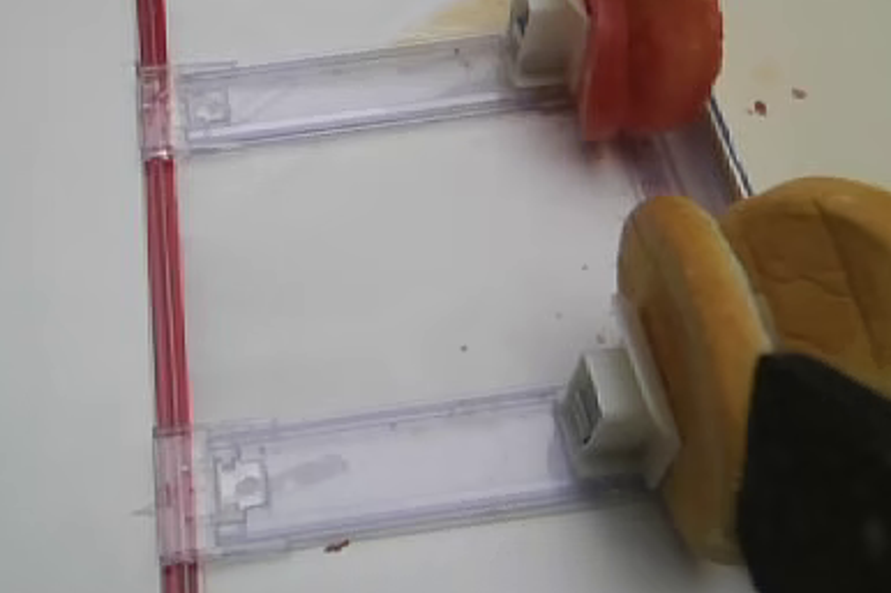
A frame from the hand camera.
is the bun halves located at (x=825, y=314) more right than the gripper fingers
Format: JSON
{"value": true}
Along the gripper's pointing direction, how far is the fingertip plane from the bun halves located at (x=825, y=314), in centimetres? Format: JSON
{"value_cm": 14.3}
